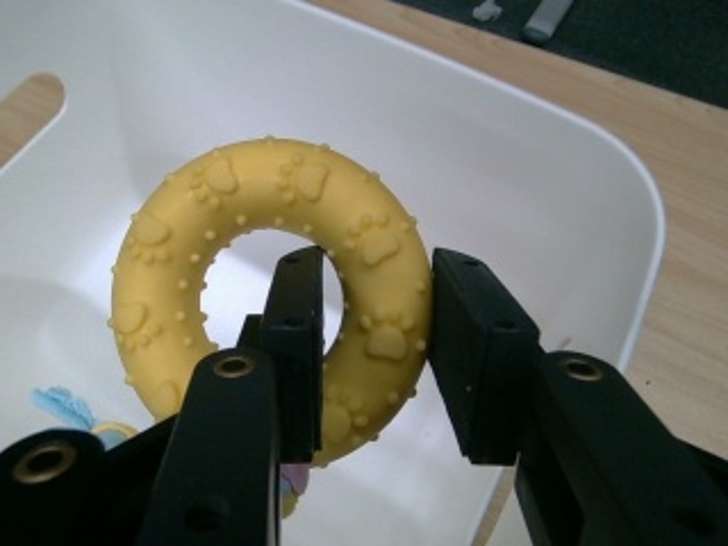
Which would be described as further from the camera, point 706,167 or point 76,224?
point 706,167

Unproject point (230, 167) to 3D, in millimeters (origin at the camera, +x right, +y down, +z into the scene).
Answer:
(-26, -20, 94)

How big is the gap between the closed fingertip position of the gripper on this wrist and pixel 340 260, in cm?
2.0

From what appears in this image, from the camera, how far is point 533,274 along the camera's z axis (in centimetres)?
22.7

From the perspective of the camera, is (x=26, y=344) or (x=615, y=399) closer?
(x=615, y=399)

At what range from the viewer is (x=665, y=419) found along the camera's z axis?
26.7 cm

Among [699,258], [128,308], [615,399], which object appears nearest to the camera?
[615,399]

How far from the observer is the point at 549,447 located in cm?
7.0

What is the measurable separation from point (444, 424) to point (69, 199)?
0.235m

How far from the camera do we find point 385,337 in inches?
3.64

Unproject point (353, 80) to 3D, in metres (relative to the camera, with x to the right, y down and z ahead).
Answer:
(-0.004, -0.076, 0.196)

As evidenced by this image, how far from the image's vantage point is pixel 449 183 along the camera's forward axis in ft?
0.708

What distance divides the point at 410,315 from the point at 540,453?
0.032 m

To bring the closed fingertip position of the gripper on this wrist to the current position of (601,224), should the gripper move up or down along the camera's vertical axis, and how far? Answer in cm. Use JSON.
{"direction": "up", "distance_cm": 2.3}

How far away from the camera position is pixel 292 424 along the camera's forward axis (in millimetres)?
76

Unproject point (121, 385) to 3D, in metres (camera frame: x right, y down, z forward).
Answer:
(-0.133, 0.062, 0.263)

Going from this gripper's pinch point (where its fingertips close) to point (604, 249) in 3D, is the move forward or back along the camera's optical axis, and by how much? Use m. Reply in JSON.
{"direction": "forward", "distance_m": 0.061}

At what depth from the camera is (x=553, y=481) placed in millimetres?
69

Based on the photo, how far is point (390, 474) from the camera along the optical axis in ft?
0.827

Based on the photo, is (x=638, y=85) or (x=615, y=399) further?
(x=638, y=85)

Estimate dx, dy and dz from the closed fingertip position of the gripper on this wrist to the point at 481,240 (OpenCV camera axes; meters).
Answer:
(0.052, -0.022, 0.122)

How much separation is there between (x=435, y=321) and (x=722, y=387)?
257 mm

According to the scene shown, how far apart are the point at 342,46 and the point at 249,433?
166 mm

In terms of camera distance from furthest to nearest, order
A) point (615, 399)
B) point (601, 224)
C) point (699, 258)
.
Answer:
point (699, 258) > point (601, 224) > point (615, 399)

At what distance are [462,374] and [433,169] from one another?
0.479 ft

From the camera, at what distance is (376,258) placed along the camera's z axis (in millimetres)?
93

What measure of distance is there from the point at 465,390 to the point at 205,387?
0.135ft
